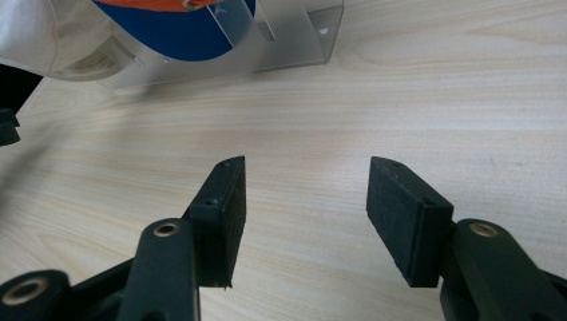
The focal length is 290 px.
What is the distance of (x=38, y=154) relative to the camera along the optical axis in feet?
1.24

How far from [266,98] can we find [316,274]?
5.33 inches

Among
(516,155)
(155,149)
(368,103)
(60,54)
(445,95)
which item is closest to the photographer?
(516,155)

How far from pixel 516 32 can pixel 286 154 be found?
14.6 centimetres

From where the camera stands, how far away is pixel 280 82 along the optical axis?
0.23 meters

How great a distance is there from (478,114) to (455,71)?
3.2 cm

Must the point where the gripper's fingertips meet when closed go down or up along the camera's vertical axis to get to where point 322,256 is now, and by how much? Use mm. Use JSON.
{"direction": "down", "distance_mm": 41}

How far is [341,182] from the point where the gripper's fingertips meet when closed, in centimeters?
5.8

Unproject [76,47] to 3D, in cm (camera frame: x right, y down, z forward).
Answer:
(-15.0, -8.3, 21.1)

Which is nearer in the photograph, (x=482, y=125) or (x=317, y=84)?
(x=482, y=125)

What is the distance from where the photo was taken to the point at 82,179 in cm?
29.7

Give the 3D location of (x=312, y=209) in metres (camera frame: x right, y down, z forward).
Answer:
(0.017, 0.027, 0.165)

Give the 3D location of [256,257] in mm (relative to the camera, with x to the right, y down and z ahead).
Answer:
(-15, 56, 167)

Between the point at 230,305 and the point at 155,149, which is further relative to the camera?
the point at 155,149

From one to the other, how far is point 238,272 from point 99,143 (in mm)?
245

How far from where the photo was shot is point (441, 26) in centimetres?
18.2

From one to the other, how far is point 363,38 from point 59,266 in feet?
1.01

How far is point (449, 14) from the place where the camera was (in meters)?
0.18

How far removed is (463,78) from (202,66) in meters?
0.20

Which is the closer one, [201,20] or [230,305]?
[230,305]

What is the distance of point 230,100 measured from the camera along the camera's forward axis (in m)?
0.24

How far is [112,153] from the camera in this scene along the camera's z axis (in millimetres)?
293

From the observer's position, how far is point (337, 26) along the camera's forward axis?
0.23m

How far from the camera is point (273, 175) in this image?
0.19 metres

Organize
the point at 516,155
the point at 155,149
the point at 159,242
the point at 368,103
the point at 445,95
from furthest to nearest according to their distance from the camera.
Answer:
the point at 155,149 → the point at 368,103 → the point at 445,95 → the point at 516,155 → the point at 159,242

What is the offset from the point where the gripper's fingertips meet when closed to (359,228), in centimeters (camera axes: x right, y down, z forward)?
(3.0, 2.6, 3.6)

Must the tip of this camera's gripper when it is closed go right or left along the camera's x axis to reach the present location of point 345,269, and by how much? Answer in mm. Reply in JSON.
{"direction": "right", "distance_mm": 22}
